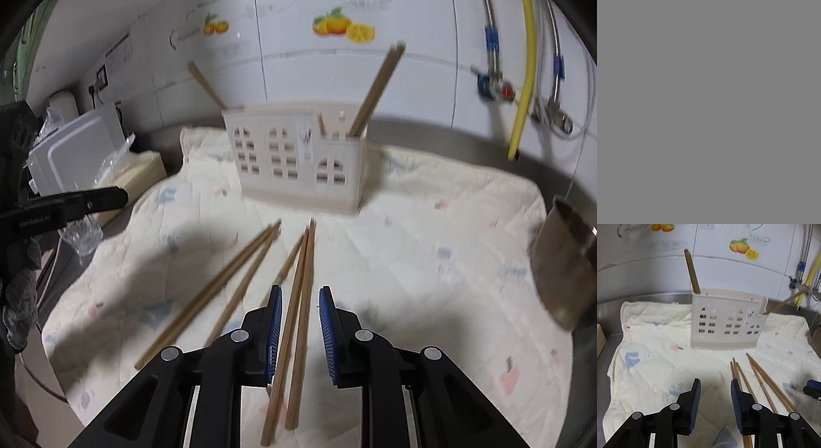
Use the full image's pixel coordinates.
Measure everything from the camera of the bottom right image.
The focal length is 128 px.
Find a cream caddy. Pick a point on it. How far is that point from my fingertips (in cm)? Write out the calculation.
Where the fingertips would meet: pixel (715, 383), depth ≈ 13.1 cm
Cream caddy: pixel (727, 326), depth ≈ 29.6 cm
Ahead = object depth - fingertip depth = 29.6 - 13.1 = 16.5 cm
Right of the fingertips ≈ 2.7 cm
Down from the fingertips ≈ -9.1 cm
Total distance = √(ahead² + right² + down²) = √(16.5² + 2.7² + (-9.1)²) = 19.0 cm
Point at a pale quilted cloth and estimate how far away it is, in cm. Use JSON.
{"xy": [664, 344], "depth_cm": 31.7}
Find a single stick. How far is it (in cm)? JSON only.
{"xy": [783, 304], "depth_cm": 26.2}
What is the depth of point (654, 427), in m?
0.063
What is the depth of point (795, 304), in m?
0.464
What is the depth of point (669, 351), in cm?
30.6
